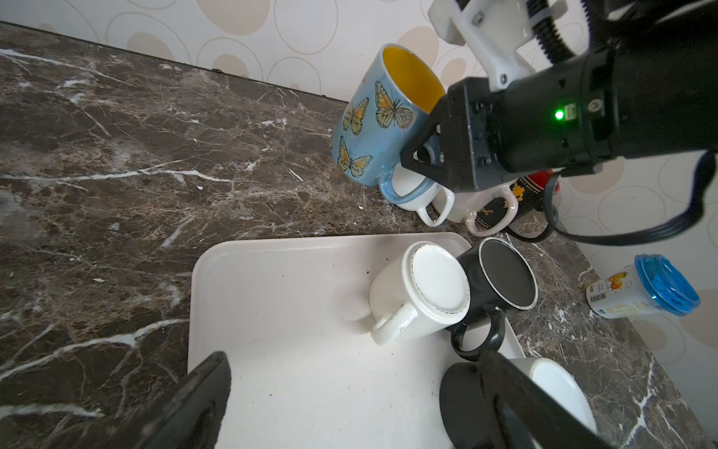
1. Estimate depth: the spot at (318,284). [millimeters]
285 millimeters
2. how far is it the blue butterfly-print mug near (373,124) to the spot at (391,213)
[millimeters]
177 millimeters
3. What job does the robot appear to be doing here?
moving mugs to or from a tray
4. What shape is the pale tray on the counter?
It is a rectangle with rounded corners.
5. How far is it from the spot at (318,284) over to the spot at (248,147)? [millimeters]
208 millimeters
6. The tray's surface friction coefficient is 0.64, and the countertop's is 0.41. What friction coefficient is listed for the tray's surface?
0.64
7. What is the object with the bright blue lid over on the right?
a small lidded jar or container
